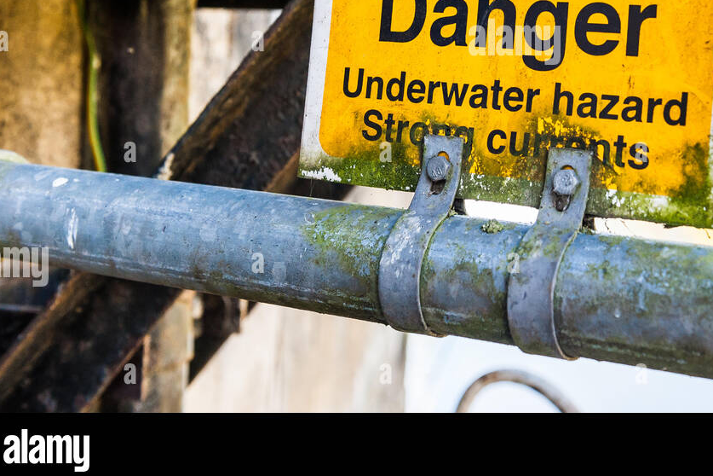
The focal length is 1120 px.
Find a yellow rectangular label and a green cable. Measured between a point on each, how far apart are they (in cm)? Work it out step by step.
Yellow rectangular label: at (528, 83), depth ≈ 50.4 cm
Green cable: at (90, 82), depth ≈ 94.2 cm
Offset in the image plane ≈ 36.3 cm
Depth offset = 94.2 - 50.4 = 43.8 cm
Total distance = √(offset in the image plane² + depth offset²) = √(36.3² + 43.8²) = 56.9 cm
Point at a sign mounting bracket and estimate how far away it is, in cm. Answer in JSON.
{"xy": [547, 252], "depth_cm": 45.4}
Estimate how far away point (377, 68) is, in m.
0.530
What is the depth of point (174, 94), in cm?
95.1
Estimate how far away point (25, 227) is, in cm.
51.8
